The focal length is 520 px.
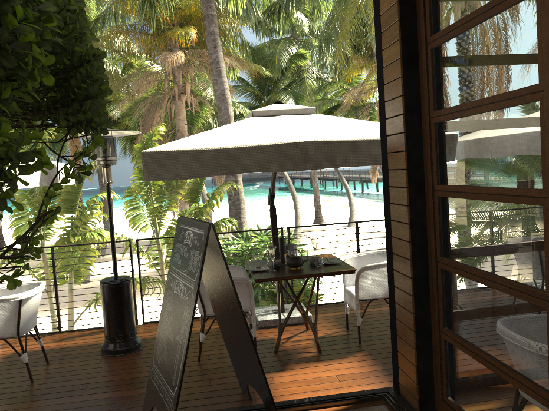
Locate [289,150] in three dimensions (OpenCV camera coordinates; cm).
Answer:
(11, -40, 384)

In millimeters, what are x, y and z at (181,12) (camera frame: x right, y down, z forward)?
(-3276, -6813, 18364)

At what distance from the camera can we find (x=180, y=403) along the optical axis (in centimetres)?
389

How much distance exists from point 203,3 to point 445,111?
10164 millimetres

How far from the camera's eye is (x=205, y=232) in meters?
3.11

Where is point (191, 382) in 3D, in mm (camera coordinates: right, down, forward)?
(-676, 1441, 4268)

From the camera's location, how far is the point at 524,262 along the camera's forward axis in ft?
7.90

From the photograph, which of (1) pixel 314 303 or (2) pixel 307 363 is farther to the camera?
(1) pixel 314 303

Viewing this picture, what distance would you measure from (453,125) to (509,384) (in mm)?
1413

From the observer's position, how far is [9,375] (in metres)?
4.71

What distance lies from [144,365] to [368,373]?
2004 mm

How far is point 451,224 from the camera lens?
3087 mm

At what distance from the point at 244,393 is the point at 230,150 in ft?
6.01

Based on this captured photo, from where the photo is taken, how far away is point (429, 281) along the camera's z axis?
340 cm

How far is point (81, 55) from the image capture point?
110cm

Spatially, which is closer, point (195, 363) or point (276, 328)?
point (195, 363)

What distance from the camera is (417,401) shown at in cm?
345

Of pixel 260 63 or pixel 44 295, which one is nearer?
pixel 44 295

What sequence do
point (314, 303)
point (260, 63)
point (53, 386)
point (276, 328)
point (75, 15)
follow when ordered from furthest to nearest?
point (260, 63) > point (314, 303) > point (276, 328) > point (53, 386) > point (75, 15)

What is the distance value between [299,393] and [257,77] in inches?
1191

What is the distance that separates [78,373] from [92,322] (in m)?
9.57

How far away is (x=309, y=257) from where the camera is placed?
546 centimetres

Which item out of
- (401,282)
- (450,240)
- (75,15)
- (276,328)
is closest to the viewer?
(75,15)
